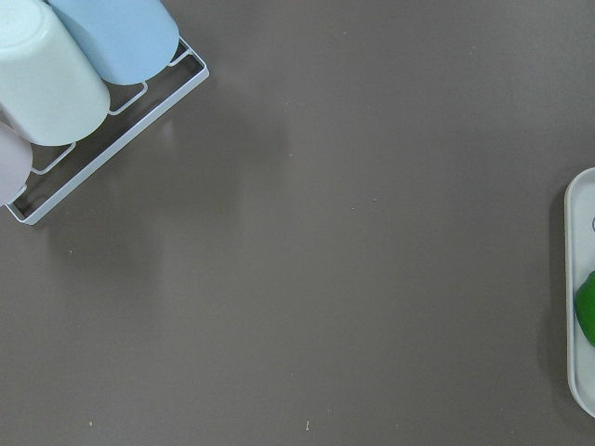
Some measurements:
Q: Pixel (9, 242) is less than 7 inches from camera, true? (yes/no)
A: No
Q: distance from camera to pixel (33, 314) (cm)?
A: I'd say 39.0 centimetres.
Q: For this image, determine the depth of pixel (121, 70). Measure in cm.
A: Its depth is about 32.2 centimetres.
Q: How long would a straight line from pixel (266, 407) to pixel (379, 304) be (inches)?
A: About 5.2 inches.
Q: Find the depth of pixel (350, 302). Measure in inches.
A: 15.2 inches, roughly.
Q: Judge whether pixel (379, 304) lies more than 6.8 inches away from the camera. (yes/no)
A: Yes
